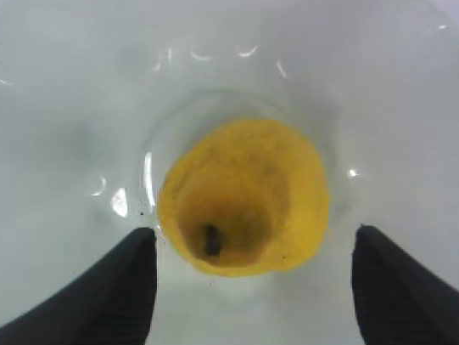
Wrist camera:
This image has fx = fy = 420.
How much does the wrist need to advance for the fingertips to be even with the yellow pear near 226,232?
Around 0.013 m
